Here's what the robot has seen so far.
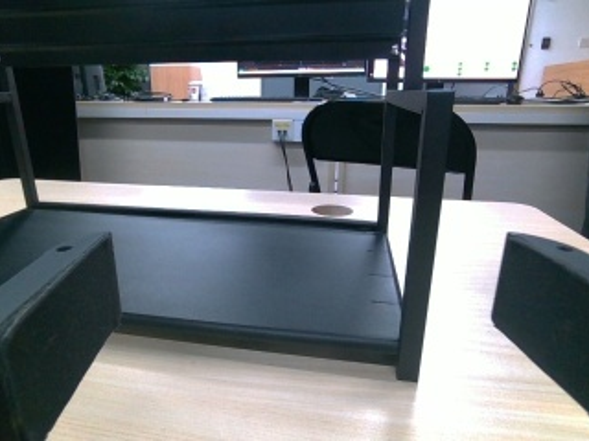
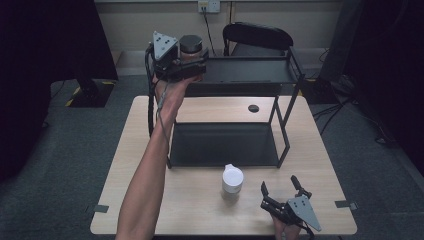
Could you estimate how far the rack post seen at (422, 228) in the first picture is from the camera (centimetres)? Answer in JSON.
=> {"value_cm": 17.5}
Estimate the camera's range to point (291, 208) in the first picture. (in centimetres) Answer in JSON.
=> {"value_cm": 47.9}
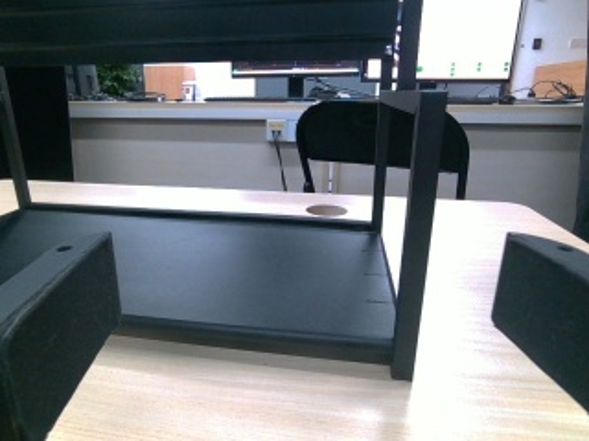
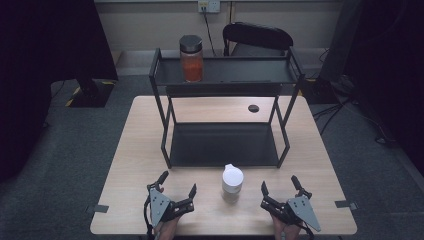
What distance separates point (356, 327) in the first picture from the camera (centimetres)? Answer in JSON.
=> {"value_cm": 22.4}
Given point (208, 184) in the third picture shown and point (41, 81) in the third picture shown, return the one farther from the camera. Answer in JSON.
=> {"value": "point (208, 184) in the third picture shown"}
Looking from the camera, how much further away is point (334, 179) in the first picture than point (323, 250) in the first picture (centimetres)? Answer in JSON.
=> {"value_cm": 125.5}
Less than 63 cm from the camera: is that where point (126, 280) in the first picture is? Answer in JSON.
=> {"value": true}
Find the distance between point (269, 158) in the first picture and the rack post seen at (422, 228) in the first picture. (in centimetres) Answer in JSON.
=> {"value_cm": 151.0}
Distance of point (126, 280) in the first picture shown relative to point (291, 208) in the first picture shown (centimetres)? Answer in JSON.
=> {"value_cm": 24.5}
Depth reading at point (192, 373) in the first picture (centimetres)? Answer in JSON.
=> {"value_cm": 19.9}
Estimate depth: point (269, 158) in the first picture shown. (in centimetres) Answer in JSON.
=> {"value_cm": 165.5}
